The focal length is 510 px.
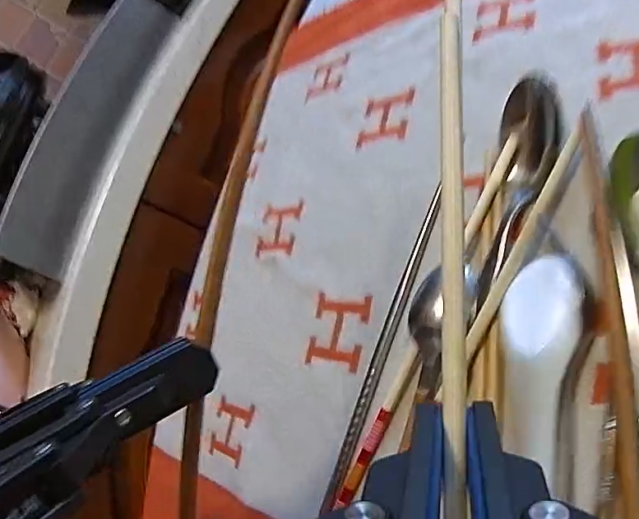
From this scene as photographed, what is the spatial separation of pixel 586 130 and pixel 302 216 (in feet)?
0.693

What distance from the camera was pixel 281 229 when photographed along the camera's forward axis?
1.234 ft

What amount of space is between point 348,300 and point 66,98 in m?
0.418

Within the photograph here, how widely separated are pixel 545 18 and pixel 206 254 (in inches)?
13.37

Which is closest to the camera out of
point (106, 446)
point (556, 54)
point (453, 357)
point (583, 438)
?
point (453, 357)

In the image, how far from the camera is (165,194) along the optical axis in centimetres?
53.3

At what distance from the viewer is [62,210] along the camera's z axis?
0.493 metres

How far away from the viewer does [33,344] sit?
0.543 m

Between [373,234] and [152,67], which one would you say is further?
[152,67]

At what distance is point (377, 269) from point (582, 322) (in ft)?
0.430

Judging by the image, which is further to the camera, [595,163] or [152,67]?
[152,67]

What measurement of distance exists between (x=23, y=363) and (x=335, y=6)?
1.765 feet

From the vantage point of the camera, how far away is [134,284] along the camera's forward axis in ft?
1.660

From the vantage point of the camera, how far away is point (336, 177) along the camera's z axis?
35.0 cm

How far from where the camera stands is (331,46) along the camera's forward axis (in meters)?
0.450

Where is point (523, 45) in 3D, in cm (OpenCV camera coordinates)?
(11.7, -13.3, 27.0)

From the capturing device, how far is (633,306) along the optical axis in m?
0.159

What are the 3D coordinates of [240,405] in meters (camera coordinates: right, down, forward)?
(-0.058, 0.099, 0.336)

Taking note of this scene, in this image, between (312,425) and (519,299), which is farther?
(312,425)

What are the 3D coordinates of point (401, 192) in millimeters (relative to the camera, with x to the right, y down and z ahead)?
(48, -40, 294)

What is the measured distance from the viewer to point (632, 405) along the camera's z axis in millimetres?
147

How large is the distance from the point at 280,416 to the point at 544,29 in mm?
288

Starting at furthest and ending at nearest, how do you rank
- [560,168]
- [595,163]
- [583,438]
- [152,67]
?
[152,67] > [560,168] > [595,163] > [583,438]
